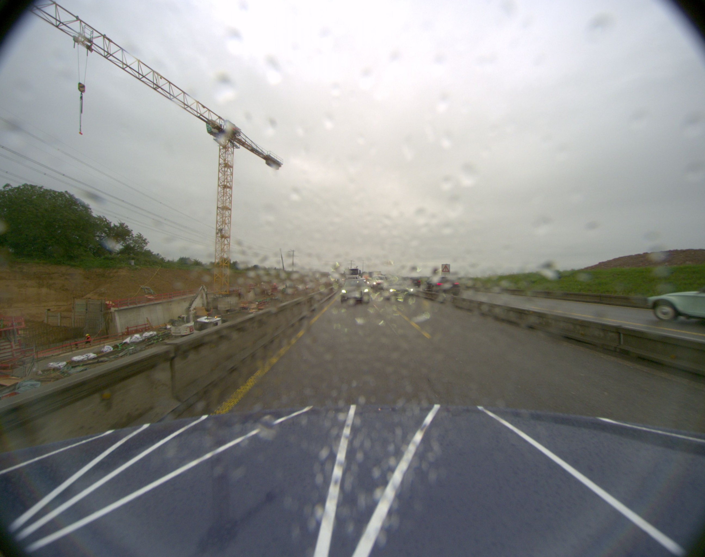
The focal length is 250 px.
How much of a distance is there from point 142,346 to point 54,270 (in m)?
34.1

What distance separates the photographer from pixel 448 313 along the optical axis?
10.7 metres

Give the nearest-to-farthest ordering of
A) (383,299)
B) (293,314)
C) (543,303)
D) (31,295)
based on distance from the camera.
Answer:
(293,314) → (543,303) → (383,299) → (31,295)

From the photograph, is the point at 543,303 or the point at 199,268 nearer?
the point at 543,303

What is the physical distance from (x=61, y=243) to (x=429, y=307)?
233 feet

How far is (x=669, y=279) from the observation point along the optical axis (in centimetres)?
1591

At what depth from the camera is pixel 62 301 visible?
134ft

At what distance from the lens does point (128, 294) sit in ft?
136

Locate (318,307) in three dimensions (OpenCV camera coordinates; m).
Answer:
(-1.95, 1.44, 13.75)

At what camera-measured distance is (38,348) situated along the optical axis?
92.7 ft

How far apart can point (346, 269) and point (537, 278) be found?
27.8m

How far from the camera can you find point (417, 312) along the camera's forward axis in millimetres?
11509

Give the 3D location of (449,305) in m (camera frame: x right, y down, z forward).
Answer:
(5.10, 1.31, 13.19)

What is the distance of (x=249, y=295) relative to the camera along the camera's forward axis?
259 ft

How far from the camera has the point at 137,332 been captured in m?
37.0

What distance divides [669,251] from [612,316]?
102 feet

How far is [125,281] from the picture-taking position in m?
44.5

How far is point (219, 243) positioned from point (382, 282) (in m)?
29.4

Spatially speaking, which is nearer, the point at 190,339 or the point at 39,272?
the point at 190,339

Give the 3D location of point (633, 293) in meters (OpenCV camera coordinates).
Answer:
(18.77, 0.81, 16.64)

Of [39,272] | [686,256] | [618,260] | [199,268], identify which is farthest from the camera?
[199,268]

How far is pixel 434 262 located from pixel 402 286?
23193mm

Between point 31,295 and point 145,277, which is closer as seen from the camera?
point 31,295
